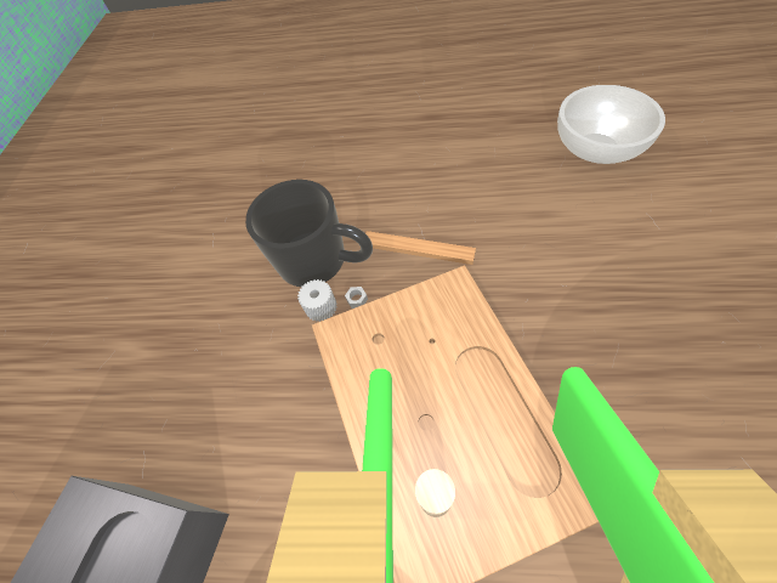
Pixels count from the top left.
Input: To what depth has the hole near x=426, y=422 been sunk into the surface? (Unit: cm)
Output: 0.3 centimeters
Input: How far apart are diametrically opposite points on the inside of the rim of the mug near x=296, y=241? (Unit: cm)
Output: 6.3 centimeters
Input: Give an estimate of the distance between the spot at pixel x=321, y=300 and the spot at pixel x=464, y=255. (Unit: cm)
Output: 12.9 centimeters
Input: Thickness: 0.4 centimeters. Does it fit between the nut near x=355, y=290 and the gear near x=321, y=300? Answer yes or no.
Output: yes
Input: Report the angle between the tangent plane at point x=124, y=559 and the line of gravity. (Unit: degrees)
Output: 90 degrees
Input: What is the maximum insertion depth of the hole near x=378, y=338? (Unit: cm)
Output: 0.5 centimeters
